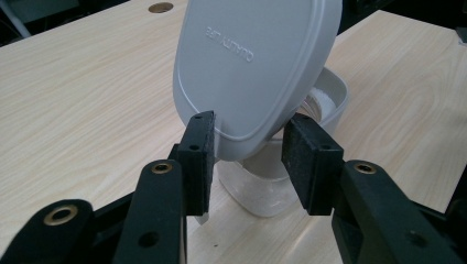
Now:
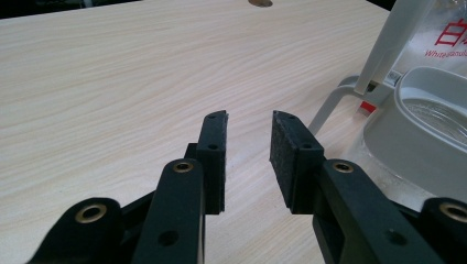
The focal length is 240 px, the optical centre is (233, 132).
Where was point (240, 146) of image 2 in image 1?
[111, 168]
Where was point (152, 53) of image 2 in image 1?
[36, 90]
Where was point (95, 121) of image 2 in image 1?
out of view
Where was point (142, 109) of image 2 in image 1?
[16, 153]
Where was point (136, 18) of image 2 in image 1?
[25, 55]
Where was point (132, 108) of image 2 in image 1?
[5, 154]
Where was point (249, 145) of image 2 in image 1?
[120, 165]
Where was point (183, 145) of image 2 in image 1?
[52, 181]
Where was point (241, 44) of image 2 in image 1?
[132, 58]
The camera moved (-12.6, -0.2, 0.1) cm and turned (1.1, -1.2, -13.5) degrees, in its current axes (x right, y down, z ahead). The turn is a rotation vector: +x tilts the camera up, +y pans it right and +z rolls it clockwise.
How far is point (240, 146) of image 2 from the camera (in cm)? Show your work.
In image 1: (111, 168)
Lens distortion: small
Corrected for the turn = (111, 168) rotated by (-1.1, 1.2, 13.5) degrees = (111, 144)
Disparity in x = 111 - 240 = -129 px
Pixels from centre = 111 - 233 = -122 px
Depth = (focal length * move right - pixels from centre * move ahead) / disparity = (240 * (-12.6) - (-122) * 0.1) / (-129) = (-3024 - (-12.2)) / (-129) = -3011.8 / (-129) = 23.3 cm
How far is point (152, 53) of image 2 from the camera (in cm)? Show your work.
In image 1: (36, 90)
Lens distortion: small
Corrected for the turn = (36, 90) rotated by (-1.1, 1.2, 13.5) degrees = (59, 52)
Disparity in x = 59 - 152 = -93 px
Pixels from centre = 59 - 233 = -174 px
Depth = (focal length * move right - pixels from centre * move ahead) / disparity = (240 * (-12.6) - (-174) * 0.1) / (-93) = (-3024 - (-17.4)) / (-93) = -3006.6 / (-93) = 32.3 cm
